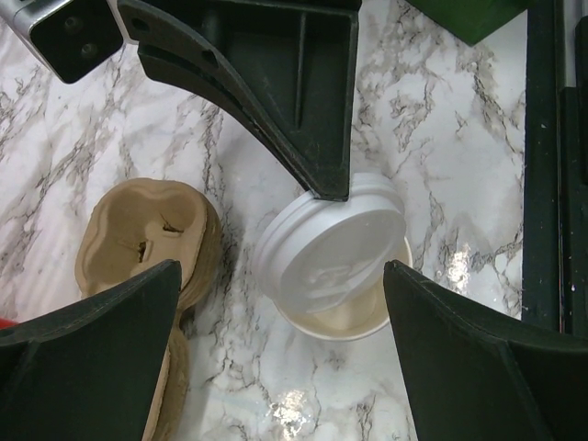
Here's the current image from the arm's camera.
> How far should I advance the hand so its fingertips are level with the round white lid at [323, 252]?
1.8 centimeters
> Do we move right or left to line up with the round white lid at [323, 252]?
right
